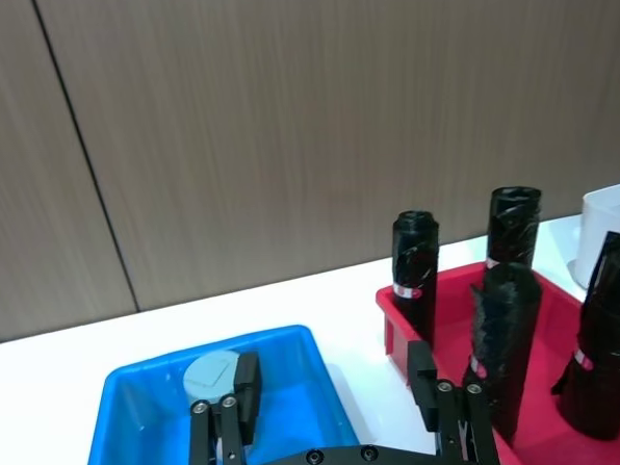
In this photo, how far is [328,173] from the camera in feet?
1.76

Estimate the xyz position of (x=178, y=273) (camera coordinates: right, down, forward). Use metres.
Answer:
(-0.171, 0.053, 0.536)

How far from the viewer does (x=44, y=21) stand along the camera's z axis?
38.7 cm

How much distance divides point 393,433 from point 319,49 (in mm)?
407

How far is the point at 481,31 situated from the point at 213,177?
0.39m

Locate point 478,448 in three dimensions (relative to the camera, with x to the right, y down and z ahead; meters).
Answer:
(0.058, 0.074, 0.139)

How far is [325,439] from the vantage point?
34.5 cm

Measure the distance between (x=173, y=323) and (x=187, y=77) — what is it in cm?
29.4

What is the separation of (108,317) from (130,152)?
22.2cm

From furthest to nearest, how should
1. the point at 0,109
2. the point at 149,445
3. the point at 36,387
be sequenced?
the point at 36,387 > the point at 0,109 > the point at 149,445

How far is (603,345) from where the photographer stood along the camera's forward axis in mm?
295

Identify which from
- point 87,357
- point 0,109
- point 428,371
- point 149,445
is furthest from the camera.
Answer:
point 87,357

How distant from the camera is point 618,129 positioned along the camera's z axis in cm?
64.8

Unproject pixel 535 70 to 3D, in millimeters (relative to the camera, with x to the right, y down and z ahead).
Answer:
(314, -226, 559)

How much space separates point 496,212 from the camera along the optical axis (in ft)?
1.27

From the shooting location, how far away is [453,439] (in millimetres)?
144

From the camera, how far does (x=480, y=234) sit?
2.161 ft

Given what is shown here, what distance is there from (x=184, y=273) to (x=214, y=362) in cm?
23.3

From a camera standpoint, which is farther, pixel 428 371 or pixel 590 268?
pixel 590 268

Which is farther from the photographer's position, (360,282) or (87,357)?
(360,282)

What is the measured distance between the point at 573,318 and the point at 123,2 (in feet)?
1.75

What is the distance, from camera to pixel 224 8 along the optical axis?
1.390 feet

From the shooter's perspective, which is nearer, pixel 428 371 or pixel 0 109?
pixel 428 371
